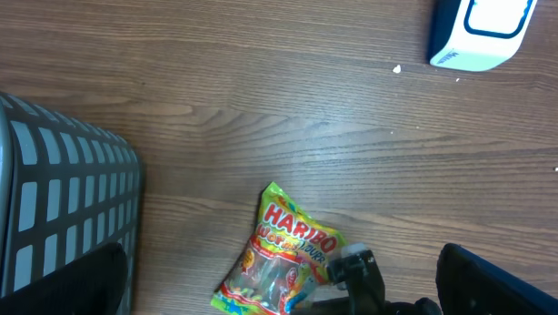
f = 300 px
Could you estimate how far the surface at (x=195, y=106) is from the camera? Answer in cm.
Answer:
40 cm
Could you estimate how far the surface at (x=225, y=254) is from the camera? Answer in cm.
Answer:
41 cm
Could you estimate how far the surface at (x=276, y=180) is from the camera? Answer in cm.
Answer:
41 cm
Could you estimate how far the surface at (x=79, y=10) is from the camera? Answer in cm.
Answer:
40 cm
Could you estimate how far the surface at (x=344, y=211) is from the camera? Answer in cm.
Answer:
41 cm
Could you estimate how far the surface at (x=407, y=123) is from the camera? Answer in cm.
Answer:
41 cm
